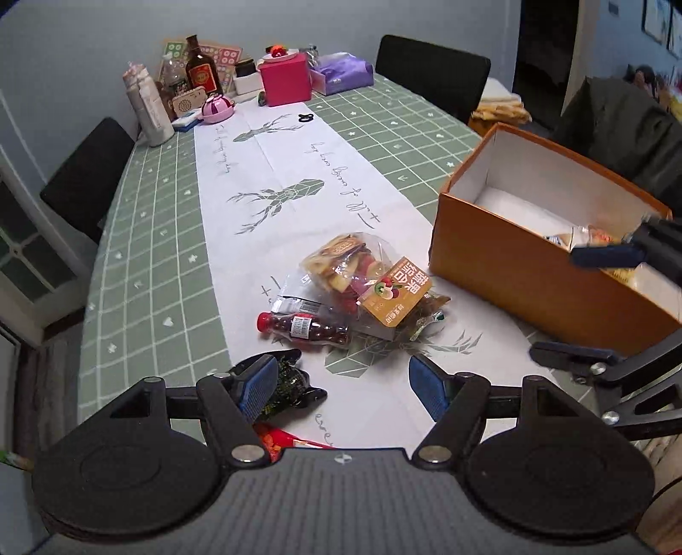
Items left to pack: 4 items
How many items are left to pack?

There are 4 items left to pack.

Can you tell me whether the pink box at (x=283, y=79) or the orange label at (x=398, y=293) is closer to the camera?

The orange label.

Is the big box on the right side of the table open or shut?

The big box is open at the top.

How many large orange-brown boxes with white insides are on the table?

There is one large orange-brown box with a white inside.

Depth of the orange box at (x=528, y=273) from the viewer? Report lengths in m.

0.264 meters.

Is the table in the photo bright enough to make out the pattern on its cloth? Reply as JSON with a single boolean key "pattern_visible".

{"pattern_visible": true}

